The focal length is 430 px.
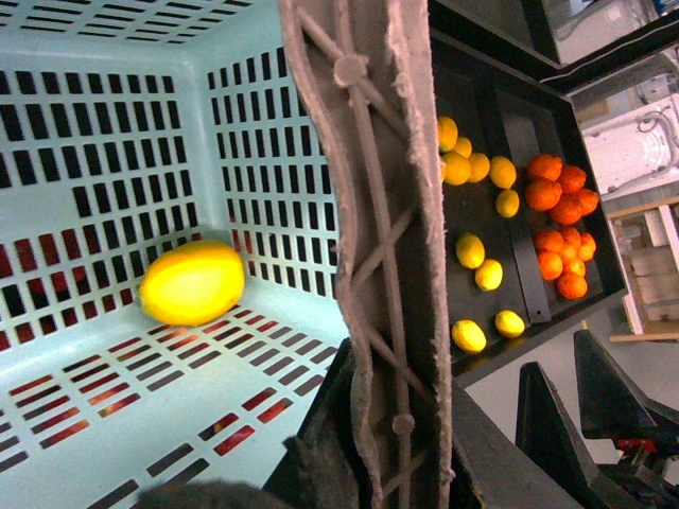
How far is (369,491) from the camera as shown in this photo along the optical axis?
0.211ft

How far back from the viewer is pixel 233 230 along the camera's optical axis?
0.349m

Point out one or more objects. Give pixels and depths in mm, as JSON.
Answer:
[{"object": "lemon", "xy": [192, 283], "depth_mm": 301}, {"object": "handle", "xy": [366, 212], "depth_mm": 68}]

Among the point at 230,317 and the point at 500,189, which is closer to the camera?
the point at 230,317

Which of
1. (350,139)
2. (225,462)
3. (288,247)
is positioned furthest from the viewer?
(288,247)

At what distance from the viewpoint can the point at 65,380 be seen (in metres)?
0.268

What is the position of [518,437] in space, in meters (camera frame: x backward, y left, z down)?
(-0.227, -0.097, 0.096)

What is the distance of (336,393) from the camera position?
0.264 ft

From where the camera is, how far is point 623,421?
0.781ft

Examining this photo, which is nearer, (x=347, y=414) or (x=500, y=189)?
(x=347, y=414)

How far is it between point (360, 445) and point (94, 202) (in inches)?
11.40

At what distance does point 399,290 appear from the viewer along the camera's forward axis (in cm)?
6.9

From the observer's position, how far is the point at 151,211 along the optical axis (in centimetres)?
31.6

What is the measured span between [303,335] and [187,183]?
15.1 cm

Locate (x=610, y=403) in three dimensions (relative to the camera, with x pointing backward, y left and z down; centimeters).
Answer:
(-24.8, -16.1, 8.5)

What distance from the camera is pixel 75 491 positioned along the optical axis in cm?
19.9

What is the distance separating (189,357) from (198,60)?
0.215 m

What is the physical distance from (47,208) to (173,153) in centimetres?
9.4
